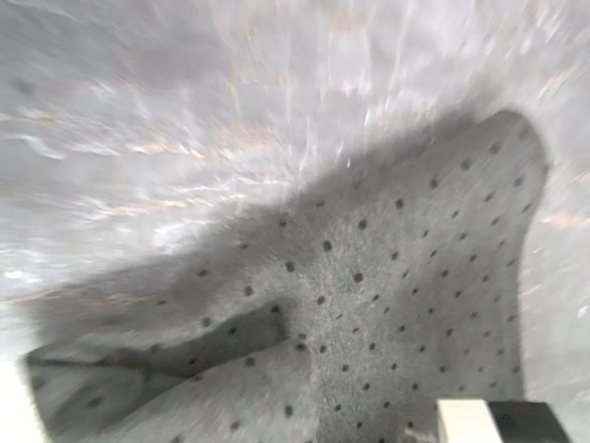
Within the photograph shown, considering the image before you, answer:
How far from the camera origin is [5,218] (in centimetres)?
13.6

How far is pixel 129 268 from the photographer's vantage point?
161mm

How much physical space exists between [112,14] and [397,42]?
0.434 feet

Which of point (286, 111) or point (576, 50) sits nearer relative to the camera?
point (286, 111)

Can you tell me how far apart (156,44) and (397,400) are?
0.720 ft

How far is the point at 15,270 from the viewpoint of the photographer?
140mm

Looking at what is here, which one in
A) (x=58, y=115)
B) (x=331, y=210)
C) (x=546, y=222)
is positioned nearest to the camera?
(x=58, y=115)

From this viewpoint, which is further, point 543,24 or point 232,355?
point 543,24

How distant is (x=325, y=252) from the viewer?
0.656ft

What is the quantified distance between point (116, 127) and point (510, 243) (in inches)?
9.24

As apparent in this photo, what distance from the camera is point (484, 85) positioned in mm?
246

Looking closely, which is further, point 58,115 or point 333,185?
point 333,185

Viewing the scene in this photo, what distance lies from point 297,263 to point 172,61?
0.098 metres

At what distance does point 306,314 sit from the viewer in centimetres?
20.0

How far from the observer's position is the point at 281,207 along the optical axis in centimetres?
19.1

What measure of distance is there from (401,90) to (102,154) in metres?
0.147

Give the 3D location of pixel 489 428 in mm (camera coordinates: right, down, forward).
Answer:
(79, 79, 170)

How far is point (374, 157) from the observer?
21.5cm

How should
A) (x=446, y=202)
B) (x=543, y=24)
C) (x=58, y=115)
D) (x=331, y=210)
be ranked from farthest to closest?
(x=543, y=24) → (x=446, y=202) → (x=331, y=210) → (x=58, y=115)

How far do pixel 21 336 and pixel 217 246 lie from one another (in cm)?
8.2

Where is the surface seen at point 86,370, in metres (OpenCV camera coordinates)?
(-0.082, 0.055, 0.153)

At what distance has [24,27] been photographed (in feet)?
0.427

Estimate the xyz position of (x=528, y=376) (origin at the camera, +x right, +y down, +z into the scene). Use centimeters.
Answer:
(18.4, 11.6, 33.5)
